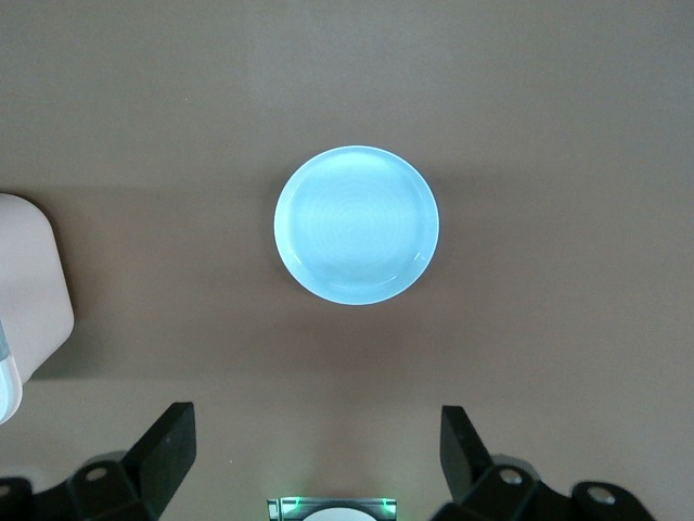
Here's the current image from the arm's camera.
In camera coordinates, the blue plate at 357,226 has a depth of 0.485 metres.
In camera coordinates, pixel 25,152 has a depth of 0.461 metres.
In camera coordinates, the lunch box at 27,293 has a depth of 0.425 metres.
In camera coordinates, pixel 79,249 has a depth of 0.500 metres.
In camera coordinates, pixel 576,87 has a depth of 0.435 metres.
